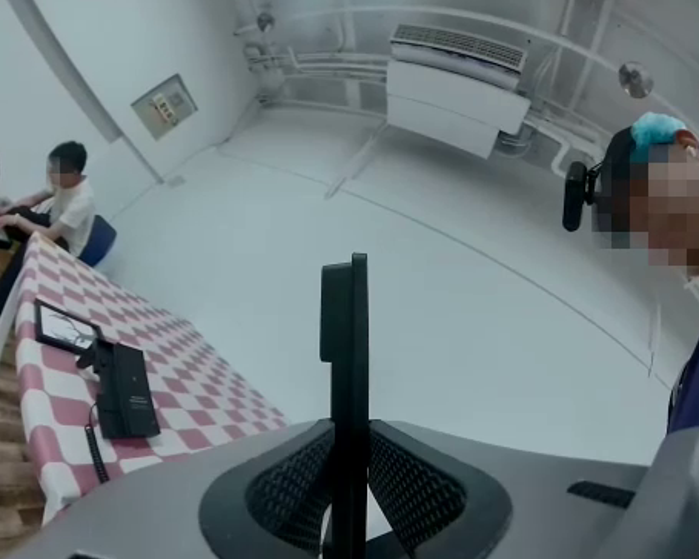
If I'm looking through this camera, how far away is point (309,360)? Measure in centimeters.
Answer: 110
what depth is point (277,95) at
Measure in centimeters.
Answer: 232
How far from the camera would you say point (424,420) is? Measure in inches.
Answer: 36
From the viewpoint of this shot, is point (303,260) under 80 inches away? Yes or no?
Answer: yes
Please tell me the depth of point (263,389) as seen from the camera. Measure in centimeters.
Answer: 105
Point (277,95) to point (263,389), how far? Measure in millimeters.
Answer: 3026
